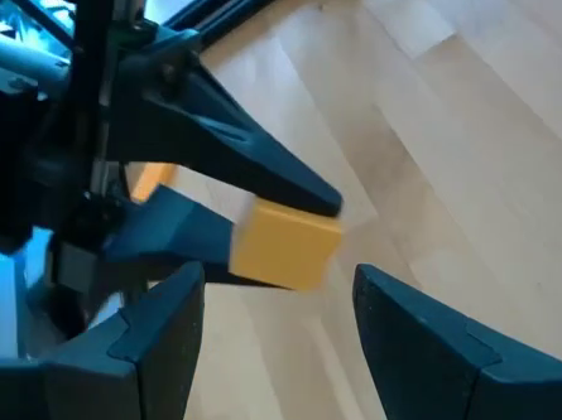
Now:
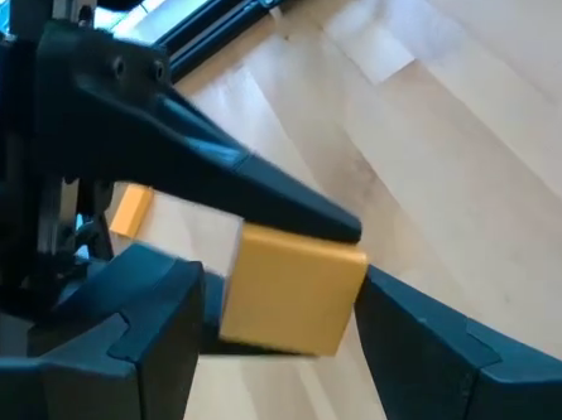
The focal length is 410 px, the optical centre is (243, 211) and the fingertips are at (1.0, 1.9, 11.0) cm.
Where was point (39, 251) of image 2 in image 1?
[92, 194]
